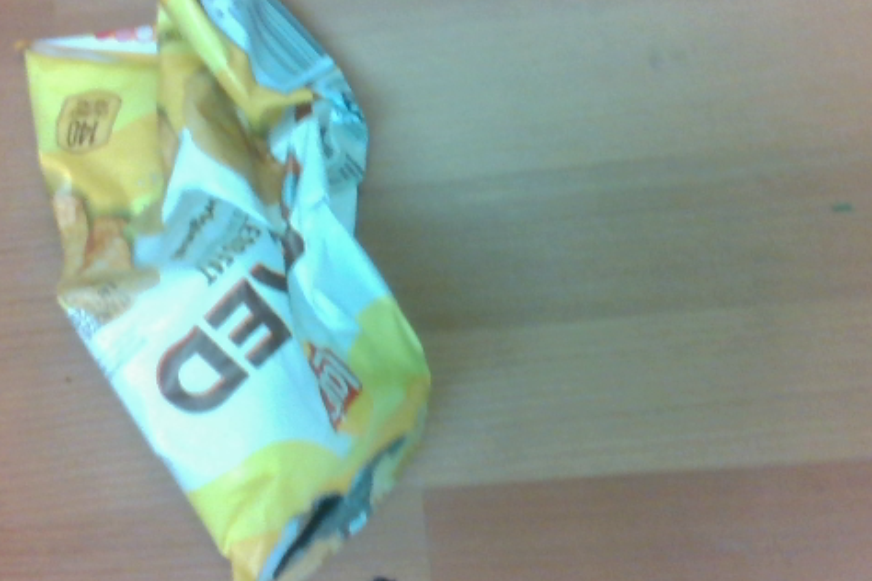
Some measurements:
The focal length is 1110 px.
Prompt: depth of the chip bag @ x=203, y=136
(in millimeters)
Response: 261 mm.

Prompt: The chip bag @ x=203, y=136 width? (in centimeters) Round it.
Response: roughly 8 cm

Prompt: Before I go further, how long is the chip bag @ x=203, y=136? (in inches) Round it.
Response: Probably 6 in.

